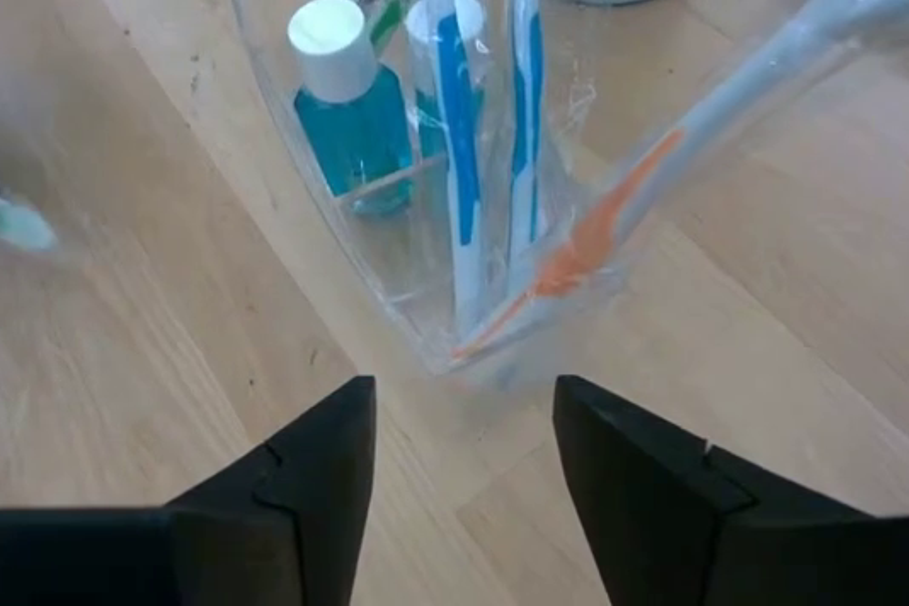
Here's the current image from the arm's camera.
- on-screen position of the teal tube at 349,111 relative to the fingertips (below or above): Above
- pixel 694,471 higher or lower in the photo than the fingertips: Lower
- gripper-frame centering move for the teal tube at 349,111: Left: 3.0 cm, up: 5.1 cm
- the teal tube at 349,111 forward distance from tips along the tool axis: 9.1 cm
